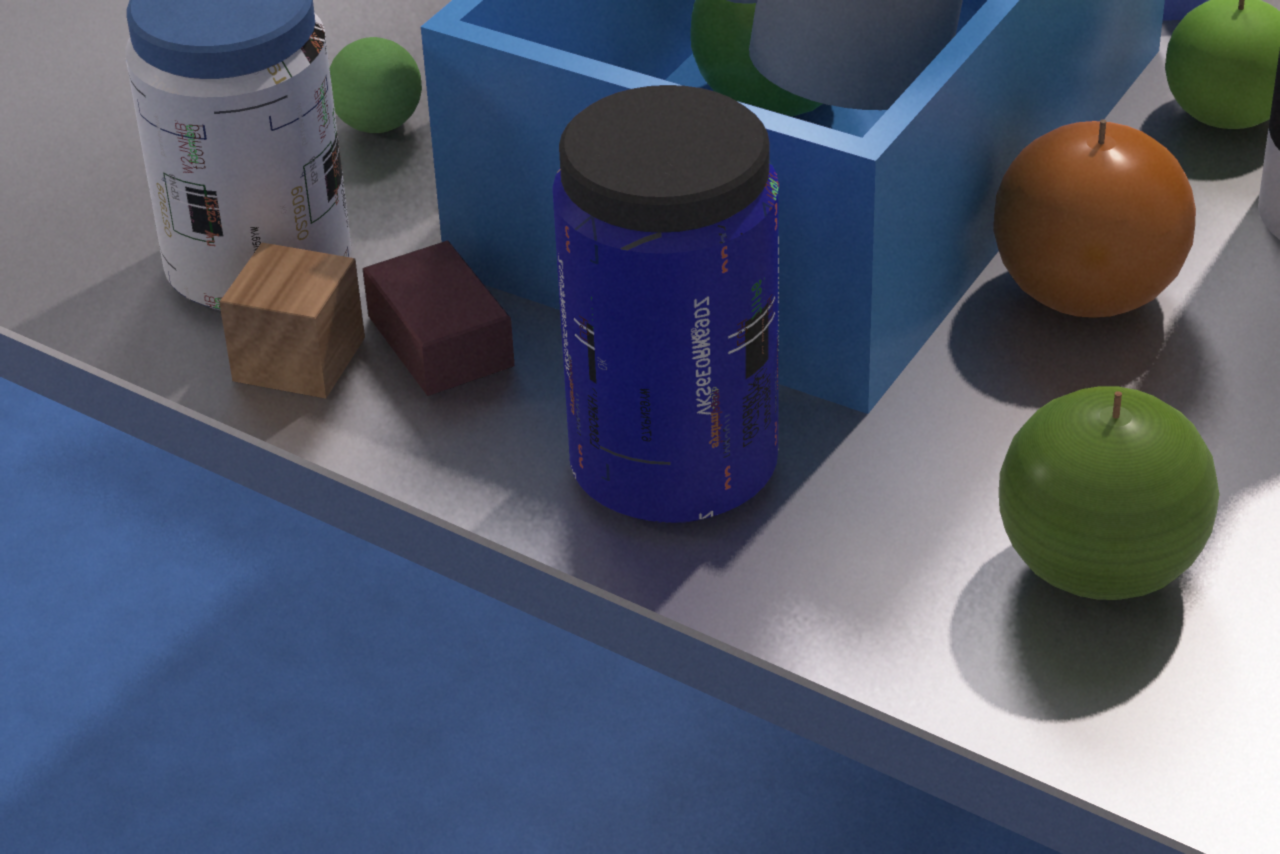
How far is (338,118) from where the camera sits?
1235mm

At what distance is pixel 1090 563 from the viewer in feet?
3.083

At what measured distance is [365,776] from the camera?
2021 mm

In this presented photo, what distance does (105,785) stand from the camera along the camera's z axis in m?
2.023

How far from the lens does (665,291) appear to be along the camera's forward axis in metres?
0.939

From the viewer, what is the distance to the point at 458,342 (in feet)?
3.508

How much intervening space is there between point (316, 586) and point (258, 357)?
1.122 meters

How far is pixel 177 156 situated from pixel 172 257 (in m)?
0.058

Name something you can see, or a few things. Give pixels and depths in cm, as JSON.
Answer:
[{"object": "jar", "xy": [669, 301], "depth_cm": 94.2}, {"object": "block", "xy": [293, 320], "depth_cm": 105.8}]

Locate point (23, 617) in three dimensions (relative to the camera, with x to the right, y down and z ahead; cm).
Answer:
(-49.4, 15.3, 216.5)

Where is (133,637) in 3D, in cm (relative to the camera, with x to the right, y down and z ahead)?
(-40.2, 16.7, 214.4)

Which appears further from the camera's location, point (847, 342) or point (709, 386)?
point (847, 342)

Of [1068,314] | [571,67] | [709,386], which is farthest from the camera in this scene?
[1068,314]

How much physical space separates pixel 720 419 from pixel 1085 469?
0.135 metres

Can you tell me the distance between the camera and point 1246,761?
0.915 meters

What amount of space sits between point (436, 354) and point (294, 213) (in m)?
0.087

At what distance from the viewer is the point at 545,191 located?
3.554ft
